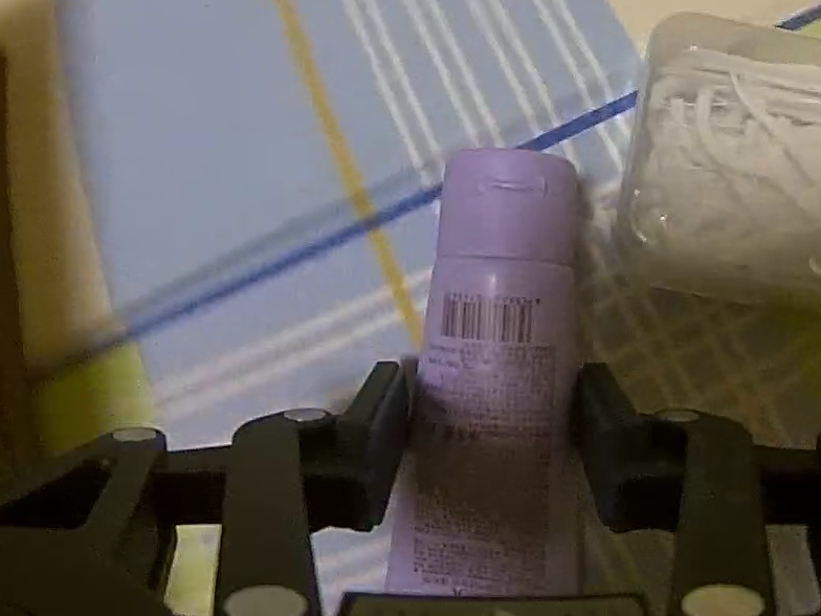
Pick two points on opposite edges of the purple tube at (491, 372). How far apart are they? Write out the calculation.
Physical size ≈ 3.1 cm
Edge pixels: (415, 369), (576, 376)
Apparent size = sqrt((576 - 415)^2 + (376 - 369)^2) = 161 px
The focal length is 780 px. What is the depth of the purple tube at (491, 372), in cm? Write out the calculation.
Depth = focal length * physical size / apparent size = 780 * 3.1 / 161 = 15.0 cm
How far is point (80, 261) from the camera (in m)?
0.185
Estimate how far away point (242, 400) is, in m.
0.173
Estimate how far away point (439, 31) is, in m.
0.193
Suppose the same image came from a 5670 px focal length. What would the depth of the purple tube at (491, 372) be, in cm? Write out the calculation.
Depth = focal length * physical size / apparent size = 5670 * 3.1 / 161 = 109.2 cm
